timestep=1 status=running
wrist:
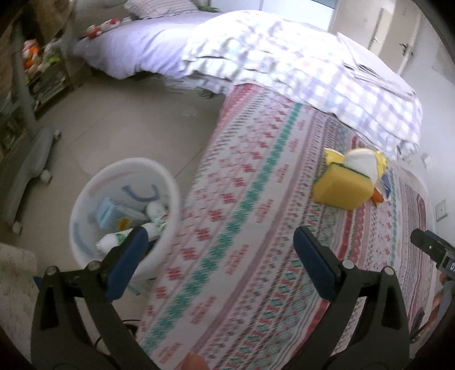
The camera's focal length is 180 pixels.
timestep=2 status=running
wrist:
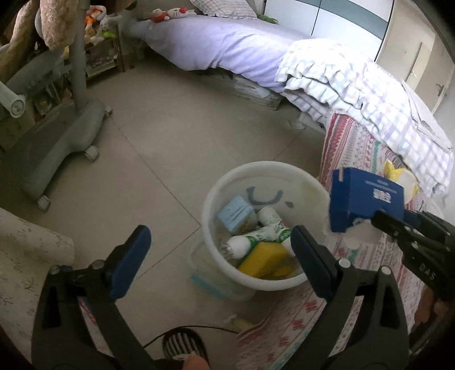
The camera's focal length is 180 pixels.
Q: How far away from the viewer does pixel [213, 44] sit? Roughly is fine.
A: Roughly 60 cm.
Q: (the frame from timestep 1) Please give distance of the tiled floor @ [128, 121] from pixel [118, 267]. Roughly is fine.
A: Best guess: 82 cm.
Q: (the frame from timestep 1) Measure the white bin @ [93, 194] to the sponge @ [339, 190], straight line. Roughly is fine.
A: About 37 cm.
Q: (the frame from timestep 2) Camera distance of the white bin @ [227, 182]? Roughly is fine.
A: 26 cm, roughly.
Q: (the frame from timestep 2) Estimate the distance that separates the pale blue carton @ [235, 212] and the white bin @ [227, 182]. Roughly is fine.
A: ~5 cm
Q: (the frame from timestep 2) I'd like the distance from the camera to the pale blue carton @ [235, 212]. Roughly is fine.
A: About 26 cm.
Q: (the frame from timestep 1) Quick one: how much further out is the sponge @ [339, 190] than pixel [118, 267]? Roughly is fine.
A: By about 13 cm.
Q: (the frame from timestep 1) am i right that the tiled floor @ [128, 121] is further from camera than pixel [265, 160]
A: Yes.
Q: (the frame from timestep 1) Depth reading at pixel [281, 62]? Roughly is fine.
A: The camera is 31 cm from pixel [281, 62].
